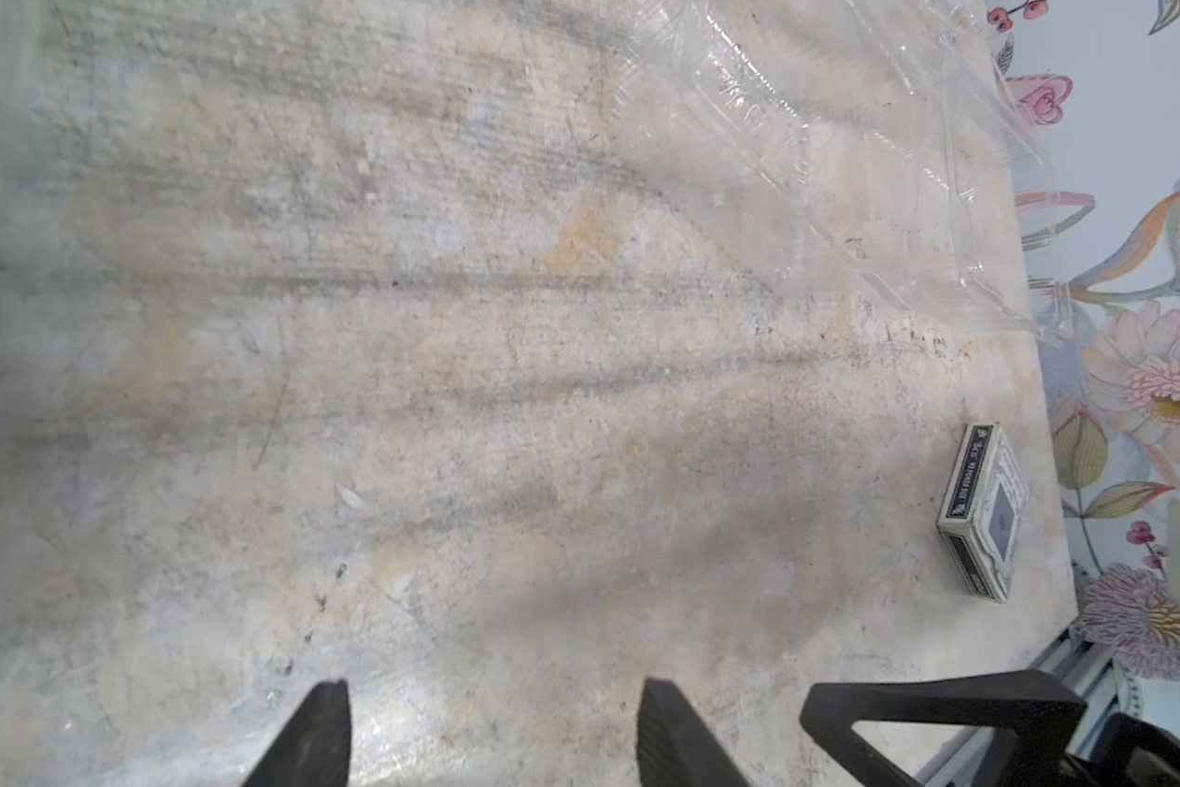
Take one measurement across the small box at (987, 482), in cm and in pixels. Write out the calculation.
Actual size ~ 10.4 cm
Edge pixels: (967, 587), (998, 425)
Apparent size = sqrt((998 - 967)**2 + (587 - 425)**2) = 165 px
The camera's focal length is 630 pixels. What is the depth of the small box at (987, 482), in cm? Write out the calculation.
Depth = focal length * actual size / apparent size = 630 * 10.4 / 165 = 39.7 cm
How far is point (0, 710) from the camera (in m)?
0.136
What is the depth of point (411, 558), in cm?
19.4
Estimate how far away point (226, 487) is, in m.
0.166
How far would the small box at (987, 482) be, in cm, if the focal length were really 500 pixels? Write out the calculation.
Depth = focal length * actual size / apparent size = 500 * 10.4 / 165 = 31.5 cm
